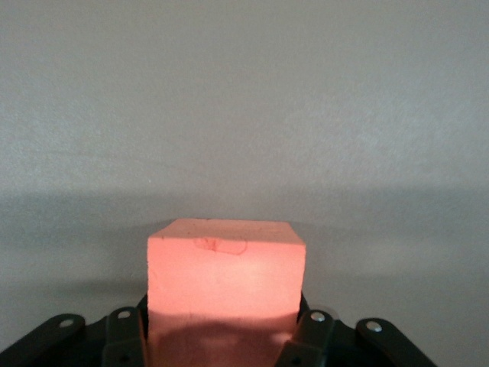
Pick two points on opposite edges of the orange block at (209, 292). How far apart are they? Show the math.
Actual span ≈ 6.1 cm
Endpoints: (148, 292), (300, 292)
Span in the image = 300 - 148 = 152 px
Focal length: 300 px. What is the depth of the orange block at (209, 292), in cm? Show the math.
Distance = focal length × actual span / span in the image = 300 × 6.1 / 152 = 12.0 cm
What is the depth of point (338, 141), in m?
0.165
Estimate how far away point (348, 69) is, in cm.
16.4
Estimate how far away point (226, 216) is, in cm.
16.4
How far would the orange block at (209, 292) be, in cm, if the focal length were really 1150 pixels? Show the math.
Distance = focal length × actual span / span in the image = 1150 × 6.1 / 152 = 46.2 cm
